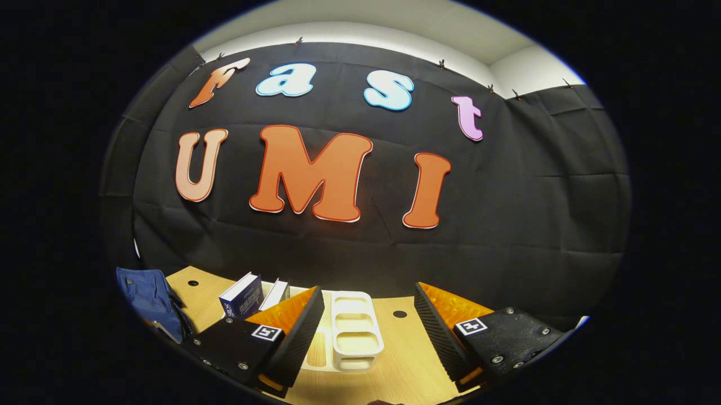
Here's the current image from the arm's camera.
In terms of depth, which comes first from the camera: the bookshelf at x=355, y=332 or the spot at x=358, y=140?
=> That would be the bookshelf at x=355, y=332.
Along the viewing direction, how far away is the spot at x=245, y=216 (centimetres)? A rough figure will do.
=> Approximately 49 centimetres.
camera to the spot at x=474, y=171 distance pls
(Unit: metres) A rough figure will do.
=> I'd estimate 0.58 metres.
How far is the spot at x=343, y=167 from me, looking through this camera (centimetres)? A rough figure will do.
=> 50 centimetres from the camera.
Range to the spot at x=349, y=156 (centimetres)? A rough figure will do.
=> I'd say 50 centimetres.
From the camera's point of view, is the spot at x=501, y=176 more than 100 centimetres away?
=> No.
